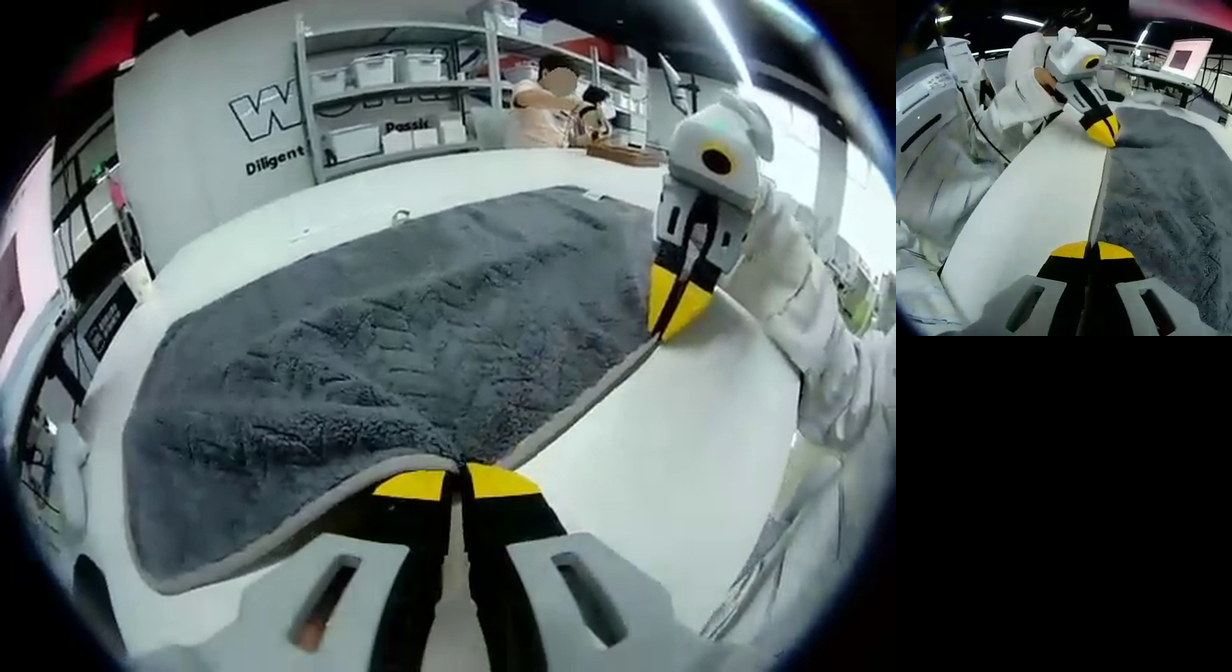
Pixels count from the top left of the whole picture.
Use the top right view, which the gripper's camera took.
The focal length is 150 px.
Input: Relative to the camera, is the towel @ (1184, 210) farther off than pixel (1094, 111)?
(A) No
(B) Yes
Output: (A) No
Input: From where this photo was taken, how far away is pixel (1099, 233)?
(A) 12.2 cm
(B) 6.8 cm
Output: (A) 12.2 cm
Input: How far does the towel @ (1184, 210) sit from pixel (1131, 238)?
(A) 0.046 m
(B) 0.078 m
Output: (B) 0.078 m
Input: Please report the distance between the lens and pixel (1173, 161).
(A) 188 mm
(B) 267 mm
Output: (A) 188 mm
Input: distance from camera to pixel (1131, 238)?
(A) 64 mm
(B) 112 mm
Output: (B) 112 mm
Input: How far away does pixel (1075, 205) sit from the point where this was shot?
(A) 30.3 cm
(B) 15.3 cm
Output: (B) 15.3 cm
